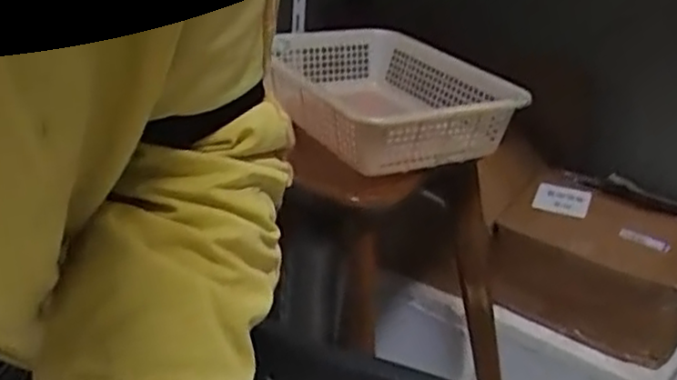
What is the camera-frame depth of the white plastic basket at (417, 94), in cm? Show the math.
Edges: (275, 96), (531, 96)
Real size across the view ≈ 32.7 cm
Size in the image = 531 − 275 = 256 px
Focal length ≈ 710 px
Distance from the camera = focal length × real size ÷ size in the image = 710 × 32.7 ÷ 256 = 90.7 cm
